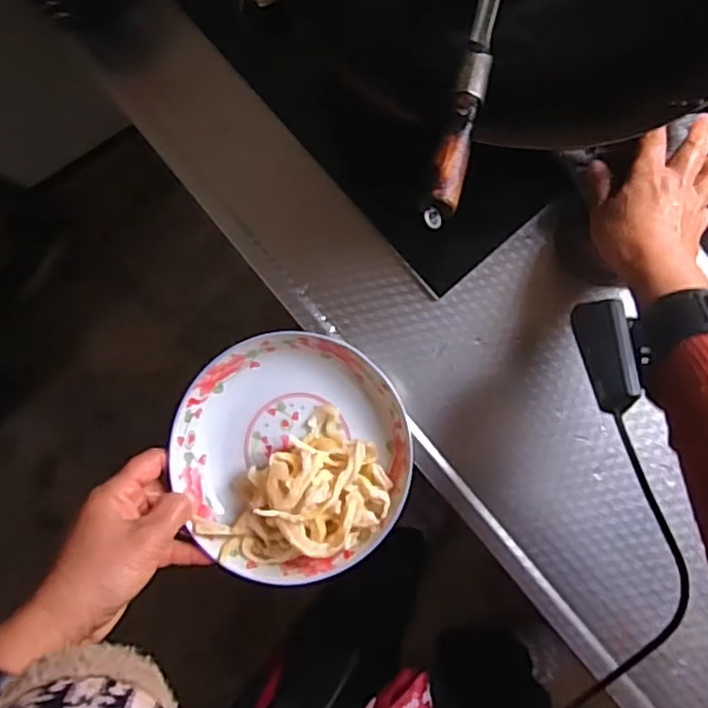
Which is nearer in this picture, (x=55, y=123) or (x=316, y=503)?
(x=316, y=503)

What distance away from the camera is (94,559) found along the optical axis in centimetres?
41.3

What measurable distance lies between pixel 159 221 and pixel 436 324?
960mm

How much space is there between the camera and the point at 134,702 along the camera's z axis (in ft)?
0.799

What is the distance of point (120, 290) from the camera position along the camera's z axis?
1.339 meters

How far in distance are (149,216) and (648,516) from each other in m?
1.126

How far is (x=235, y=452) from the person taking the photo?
48.3cm

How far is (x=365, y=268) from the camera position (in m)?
0.543

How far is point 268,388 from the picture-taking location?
1.578 ft

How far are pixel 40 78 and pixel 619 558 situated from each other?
44.66 inches

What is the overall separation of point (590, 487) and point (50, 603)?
39.2 cm

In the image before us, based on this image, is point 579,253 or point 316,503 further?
point 579,253

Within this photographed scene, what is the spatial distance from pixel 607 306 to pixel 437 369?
17.3 cm

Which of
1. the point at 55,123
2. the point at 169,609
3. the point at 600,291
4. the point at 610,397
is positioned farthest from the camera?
the point at 169,609

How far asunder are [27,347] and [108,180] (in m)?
0.373

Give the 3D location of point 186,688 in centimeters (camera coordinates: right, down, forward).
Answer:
(-30.5, 60.5, 128.3)

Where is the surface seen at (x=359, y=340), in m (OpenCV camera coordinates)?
(0.007, -0.017, 0.542)

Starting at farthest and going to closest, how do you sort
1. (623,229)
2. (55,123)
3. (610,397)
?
(55,123) > (623,229) > (610,397)

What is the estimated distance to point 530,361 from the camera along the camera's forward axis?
527mm

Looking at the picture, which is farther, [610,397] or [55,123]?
[55,123]

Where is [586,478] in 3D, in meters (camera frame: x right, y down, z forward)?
(0.193, 0.098, 0.516)

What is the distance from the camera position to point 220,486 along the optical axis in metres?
0.482

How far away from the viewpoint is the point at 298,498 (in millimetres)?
444
